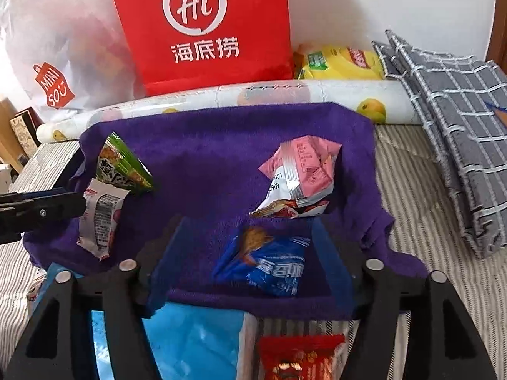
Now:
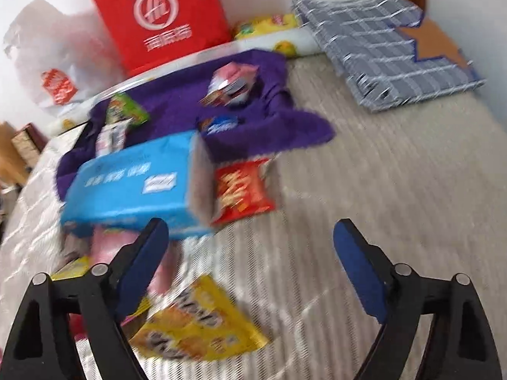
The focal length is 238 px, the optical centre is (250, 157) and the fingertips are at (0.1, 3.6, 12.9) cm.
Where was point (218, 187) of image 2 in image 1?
[260, 374]
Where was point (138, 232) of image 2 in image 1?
out of view
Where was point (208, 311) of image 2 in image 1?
out of view
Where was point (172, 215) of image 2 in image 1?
out of view
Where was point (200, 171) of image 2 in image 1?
out of view
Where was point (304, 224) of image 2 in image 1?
out of view
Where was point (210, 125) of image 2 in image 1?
[261, 255]
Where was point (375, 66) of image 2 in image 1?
[489, 186]
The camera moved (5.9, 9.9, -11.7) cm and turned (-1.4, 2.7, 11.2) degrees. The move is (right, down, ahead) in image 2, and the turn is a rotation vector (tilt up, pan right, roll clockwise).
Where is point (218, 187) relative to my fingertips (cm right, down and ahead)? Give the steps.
Same point in image 1: (260, 374)
Lens distortion: too large to triangulate
Depth by eye ~ 21.2 cm
Right of the camera = (x - centre x) * depth / focal length = (218 - 250) * 21.2 / 238 = -2.9 cm
Down from the camera = (y - centre y) * depth / focal length = (187 - 157) * 21.2 / 238 = 2.7 cm
Offset = (right, down, depth) - fingertips = (-2.9, 2.7, 21.2) - (0.1, 3.6, 12.9) = (-3.0, -0.9, 8.3) cm
If I closed now, would that point be between the fingertips? no
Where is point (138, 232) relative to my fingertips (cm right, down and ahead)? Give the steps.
Same point in image 1: out of view, so can't triangulate
Depth by eye ~ 17.9 cm
Right of the camera ~ -9.6 cm
Down from the camera ~ 6.4 cm
Offset = (right, down, depth) - fingertips = (-9.6, 6.4, 17.9) - (0.1, 3.6, 12.9) = (-9.7, 2.8, 5.0) cm
If I closed now, would that point be between the fingertips? no
